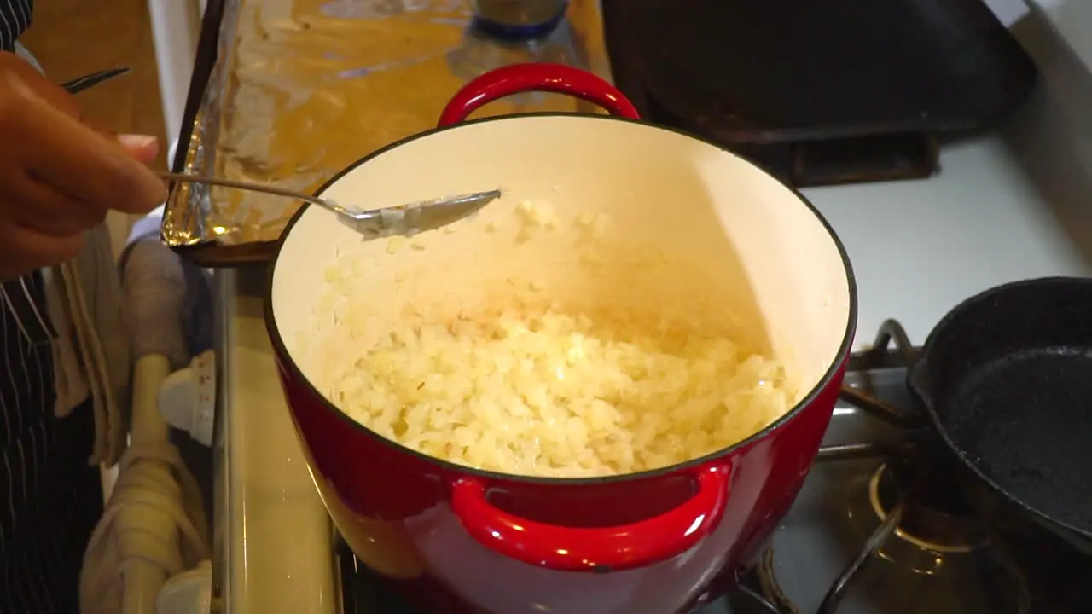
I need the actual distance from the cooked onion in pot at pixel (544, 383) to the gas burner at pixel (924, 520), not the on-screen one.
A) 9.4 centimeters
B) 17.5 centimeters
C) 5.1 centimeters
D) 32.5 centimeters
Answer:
B
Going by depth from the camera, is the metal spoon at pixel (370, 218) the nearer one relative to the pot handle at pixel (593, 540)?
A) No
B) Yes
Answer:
A
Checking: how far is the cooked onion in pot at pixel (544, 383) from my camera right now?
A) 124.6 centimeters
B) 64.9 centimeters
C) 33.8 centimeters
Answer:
B
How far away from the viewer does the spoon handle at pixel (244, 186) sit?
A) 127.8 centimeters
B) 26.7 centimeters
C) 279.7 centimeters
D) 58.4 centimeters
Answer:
D
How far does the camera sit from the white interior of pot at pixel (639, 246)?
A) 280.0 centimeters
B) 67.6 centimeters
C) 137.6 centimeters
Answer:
B
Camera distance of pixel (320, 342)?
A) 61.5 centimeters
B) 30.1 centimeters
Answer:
A
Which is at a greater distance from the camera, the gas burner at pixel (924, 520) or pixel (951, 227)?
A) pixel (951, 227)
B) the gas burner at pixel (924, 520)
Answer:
A
